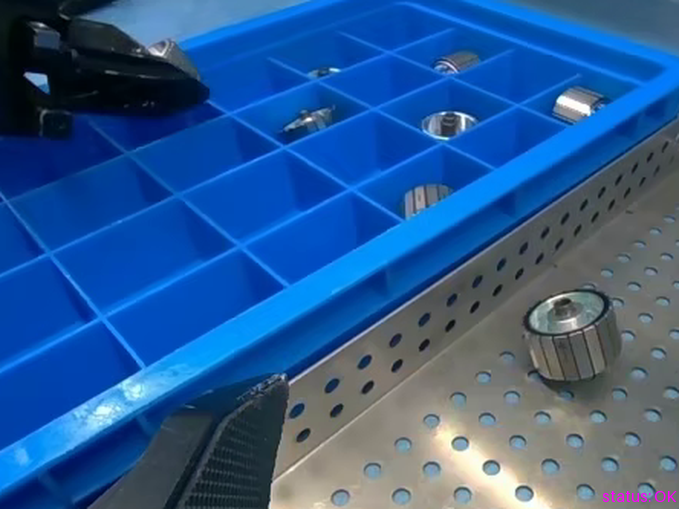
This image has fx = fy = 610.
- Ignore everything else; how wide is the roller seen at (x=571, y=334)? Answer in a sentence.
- The roller seen at (x=571, y=334) measures 36 millimeters across.
